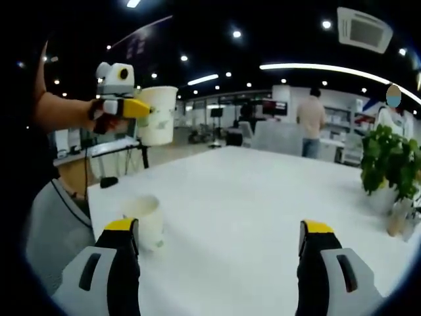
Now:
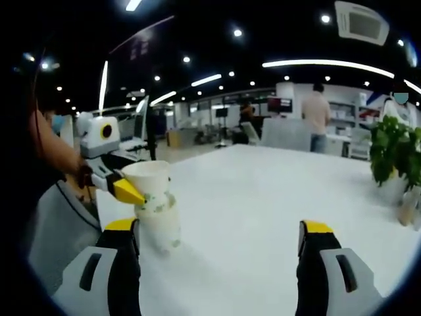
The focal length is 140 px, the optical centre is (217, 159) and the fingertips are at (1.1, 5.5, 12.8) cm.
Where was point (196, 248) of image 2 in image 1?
[192, 247]
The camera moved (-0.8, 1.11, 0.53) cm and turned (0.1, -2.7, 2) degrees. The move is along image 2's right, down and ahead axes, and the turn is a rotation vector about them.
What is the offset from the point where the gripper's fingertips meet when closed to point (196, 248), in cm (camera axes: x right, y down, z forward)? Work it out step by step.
In image 1: (192, 247)
Lens distortion: too large to triangulate
Depth ~ 22.7 cm
Right of the camera ~ -4.0 cm
Down from the camera ~ 17.0 cm
Offset = (right, down, depth) - fingertips = (-4.0, 17.0, 22.7) - (1.1, 5.5, 12.8) = (-5.1, 11.5, 9.9) cm
Would the fingertips close on that exact spot? no
